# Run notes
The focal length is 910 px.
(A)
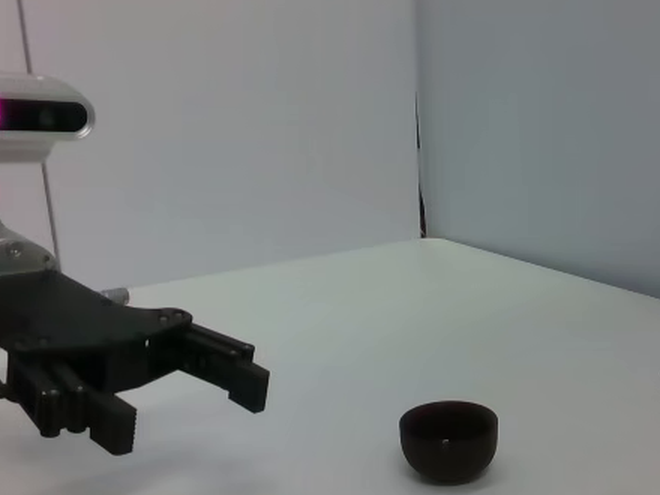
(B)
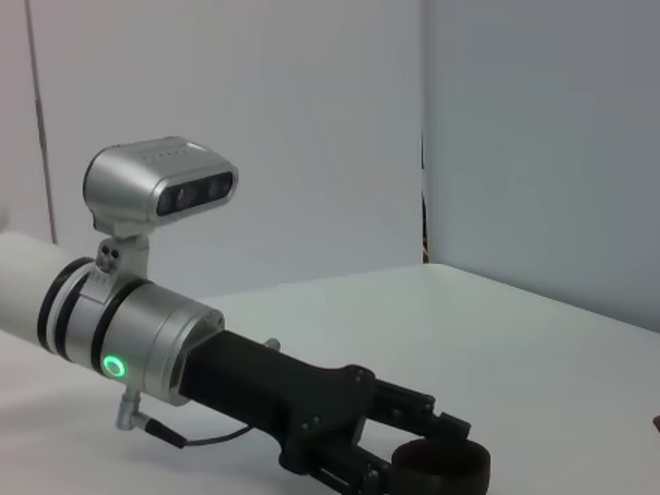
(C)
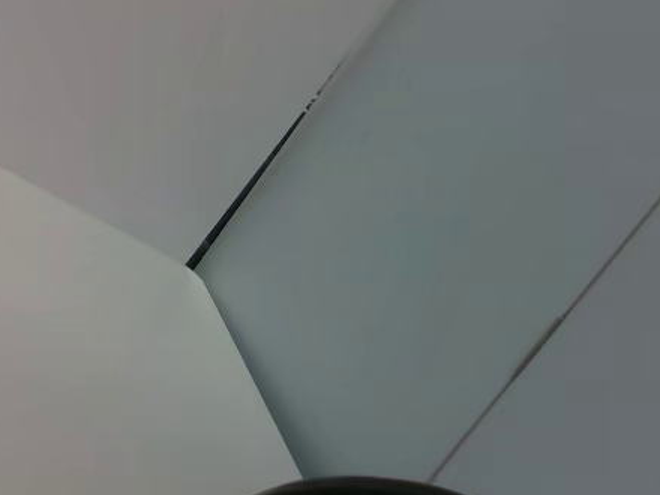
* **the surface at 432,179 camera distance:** 0.676 m
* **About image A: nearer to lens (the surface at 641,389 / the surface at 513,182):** the surface at 641,389
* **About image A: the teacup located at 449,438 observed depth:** 0.473 m
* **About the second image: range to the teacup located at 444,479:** 0.441 m
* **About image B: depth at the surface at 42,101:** 0.840 m
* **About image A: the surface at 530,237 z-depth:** 0.895 m
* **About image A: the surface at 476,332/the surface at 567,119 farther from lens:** the surface at 567,119
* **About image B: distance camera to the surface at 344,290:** 0.939 m
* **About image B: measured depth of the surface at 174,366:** 0.471 m
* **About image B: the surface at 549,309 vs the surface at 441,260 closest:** the surface at 549,309
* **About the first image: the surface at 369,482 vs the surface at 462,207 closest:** the surface at 369,482
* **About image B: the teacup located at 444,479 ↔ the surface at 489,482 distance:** 0.063 m
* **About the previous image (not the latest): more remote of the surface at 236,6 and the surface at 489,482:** the surface at 236,6
